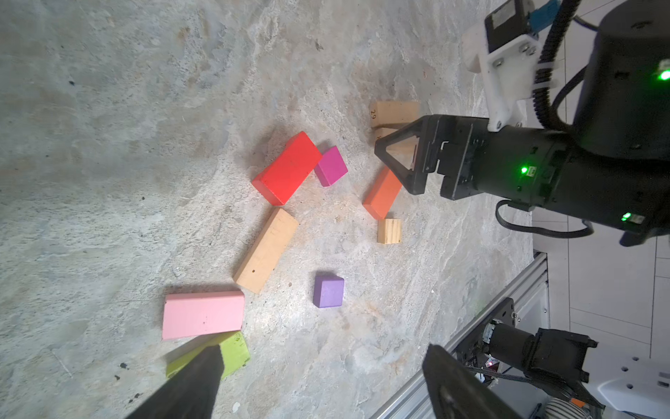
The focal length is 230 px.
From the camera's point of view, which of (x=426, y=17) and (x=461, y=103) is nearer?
(x=426, y=17)

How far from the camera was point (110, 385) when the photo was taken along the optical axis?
6.91 inches

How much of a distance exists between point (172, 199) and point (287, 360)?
18.5 cm

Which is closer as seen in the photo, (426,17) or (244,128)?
(244,128)

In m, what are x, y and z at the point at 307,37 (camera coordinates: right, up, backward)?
(-0.017, 0.179, -0.241)

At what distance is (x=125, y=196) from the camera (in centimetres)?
17.4

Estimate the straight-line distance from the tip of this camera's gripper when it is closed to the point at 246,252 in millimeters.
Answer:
150

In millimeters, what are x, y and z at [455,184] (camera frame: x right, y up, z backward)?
(118, 32, -208)

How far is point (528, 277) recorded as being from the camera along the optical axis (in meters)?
0.558

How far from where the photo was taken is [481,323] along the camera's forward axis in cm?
44.5

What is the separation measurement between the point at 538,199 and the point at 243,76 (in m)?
0.266

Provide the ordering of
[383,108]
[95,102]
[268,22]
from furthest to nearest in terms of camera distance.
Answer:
[383,108], [268,22], [95,102]

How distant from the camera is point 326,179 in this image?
0.248 m

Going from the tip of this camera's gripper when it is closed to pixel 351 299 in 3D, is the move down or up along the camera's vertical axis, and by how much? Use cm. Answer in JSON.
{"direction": "down", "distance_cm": 3.8}

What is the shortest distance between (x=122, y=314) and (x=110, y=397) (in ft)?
0.196

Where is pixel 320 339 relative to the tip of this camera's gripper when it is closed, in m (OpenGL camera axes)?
(-0.002, -0.074, -0.176)

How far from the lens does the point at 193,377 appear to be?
0.073m

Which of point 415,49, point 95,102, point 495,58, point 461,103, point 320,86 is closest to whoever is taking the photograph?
point 95,102

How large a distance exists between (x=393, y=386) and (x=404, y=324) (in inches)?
3.28

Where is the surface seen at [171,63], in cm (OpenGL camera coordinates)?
(-12.0, 11.8, -18.4)

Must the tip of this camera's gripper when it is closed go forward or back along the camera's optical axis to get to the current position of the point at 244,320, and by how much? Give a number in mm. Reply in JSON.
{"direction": "forward", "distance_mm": 132}

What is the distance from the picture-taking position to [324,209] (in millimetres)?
263

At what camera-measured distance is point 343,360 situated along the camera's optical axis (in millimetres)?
288

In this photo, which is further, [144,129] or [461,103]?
[461,103]

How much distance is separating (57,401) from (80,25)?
0.241m

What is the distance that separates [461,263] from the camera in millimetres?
412

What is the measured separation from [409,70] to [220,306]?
0.354 m
